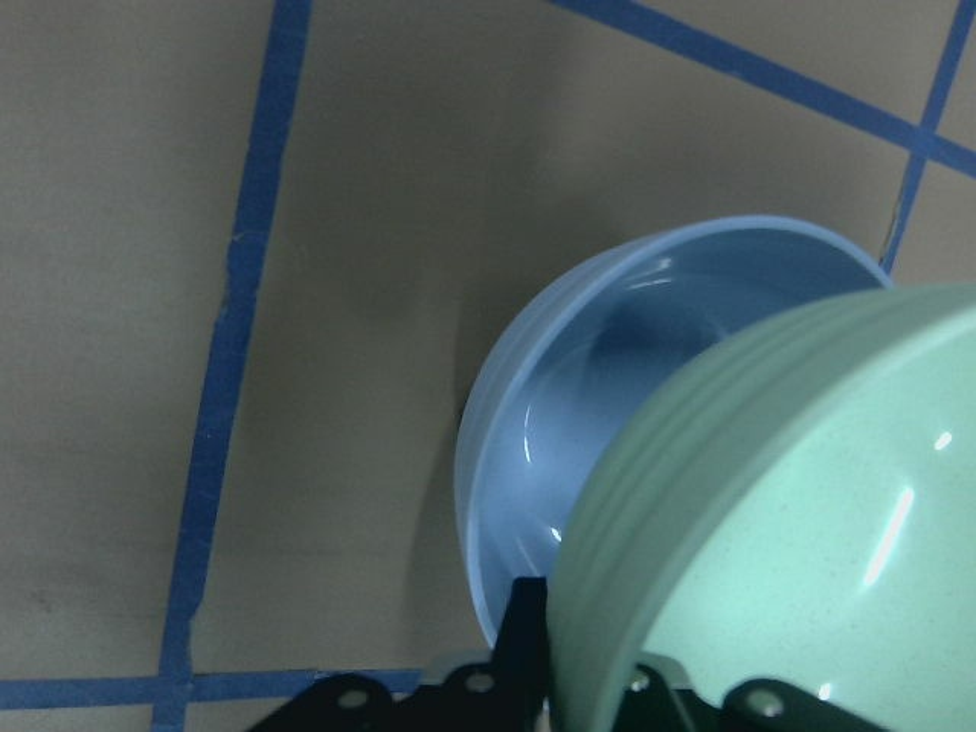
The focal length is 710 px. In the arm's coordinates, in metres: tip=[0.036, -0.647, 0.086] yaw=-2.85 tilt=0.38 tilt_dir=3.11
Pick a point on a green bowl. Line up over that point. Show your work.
Green bowl: at (793, 519)
Where the gripper would land: (437, 483)
Gap right in the image ≈ 0.059 m
Gap up in the image ≈ 0.019 m (measured parallel to the ground, though from here the point appears below the landing spot)
Image right, in the arm's axes = (cos(yaw), sin(yaw)) = (cos(-2.85), sin(-2.85)) = (-0.958, -0.287)
Image up, in the arm's axes = (-sin(yaw), cos(yaw)) = (0.287, -0.958)
Move = gap right * image right + gap up * image up = 0.059 * (-0.958, -0.287) + 0.019 * (0.287, -0.958) = (-0.051, -0.035) m
Target = tip + move = (0.036, -0.647) + (-0.051, -0.035) = (-0.015, -0.682) m
Distance to move = sqrt((-0.051)^2 + (-0.035)^2) = 0.062 m
Lined up already (within 0.02 m)? 0.062 >= 0.02, so no
